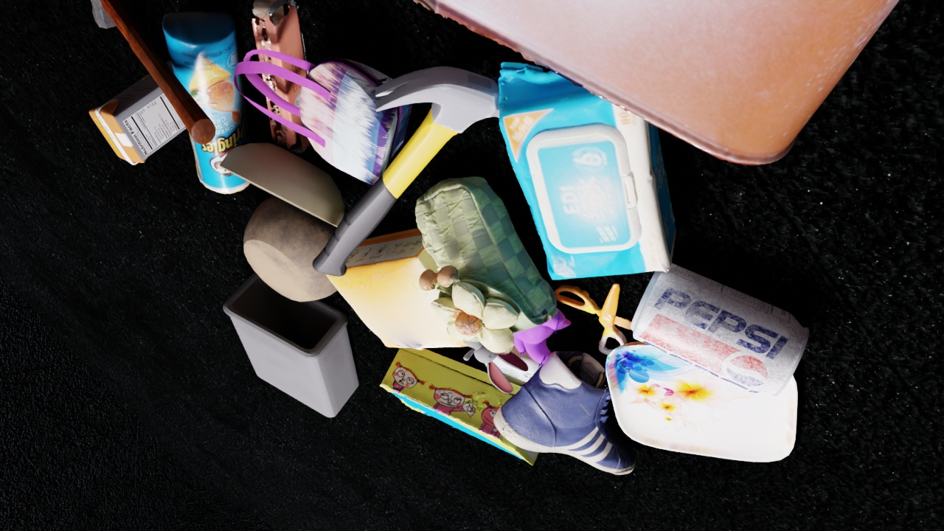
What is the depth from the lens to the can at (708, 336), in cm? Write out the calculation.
Opposite edges: (643, 295), (798, 363)
Real span across the line of sight ≈ 15.3 cm
Apparent span = √((798 - 643)² + (363 - 295)²) = 169 px
Focal length ≈ 680 px
Distance from the camera = focal length × real span / apparent span = 680 × 15.3 / 169 = 61.6 cm
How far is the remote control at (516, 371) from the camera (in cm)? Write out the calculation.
Opposite edges: (494, 355), (526, 382)
Real span across the line of sight ≈ 5.3 cm
Apparent span = √((526 - 494)² + (382 - 355)²) = 42 px
Distance from the camera = focal length × real span / apparent span = 680 × 5.3 / 42 = 85.8 cm
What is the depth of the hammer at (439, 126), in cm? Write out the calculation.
Opposite edges: (494, 82), (314, 268)
Real span across the line of sight ≈ 25.4 cm
Apparent span = √((494 - 314)² + (268 - 82)²) = 259 px
Distance from the camera = focal length × real span / apparent span = 680 × 25.4 / 259 = 66.7 cm
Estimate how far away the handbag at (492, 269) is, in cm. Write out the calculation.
Opposite edges: (437, 183), (540, 363)
Real span across the line of sight ≈ 21.3 cm
Apparent span = √((540 - 437)² + (363 - 183)²) = 207 px
Distance from the camera = focal length × real span / apparent span = 680 × 21.3 / 207 = 70.0 cm
